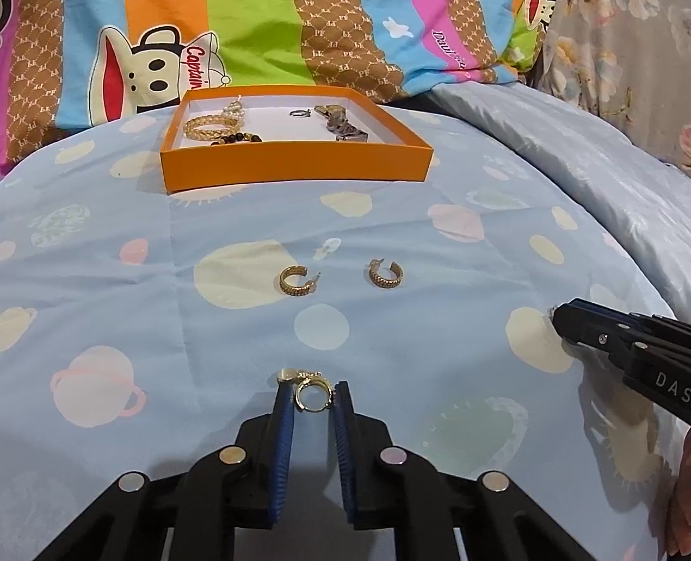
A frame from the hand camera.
I need the actual distance from the point @ (288, 375) to the orange tray @ (296, 169), not the on-screen one. Use a full sentence.
Answer:
Taking depth into account, the point @ (288, 375) and the orange tray @ (296, 169) are 0.156 m apart.
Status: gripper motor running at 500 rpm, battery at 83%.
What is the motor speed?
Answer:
The gripper motor is running at 500 rpm.
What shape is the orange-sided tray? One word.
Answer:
Rectangular
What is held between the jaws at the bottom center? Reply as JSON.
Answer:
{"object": "small gold hoop with a dangling piece"}
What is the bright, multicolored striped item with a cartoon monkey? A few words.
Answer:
A piece of printed bedding
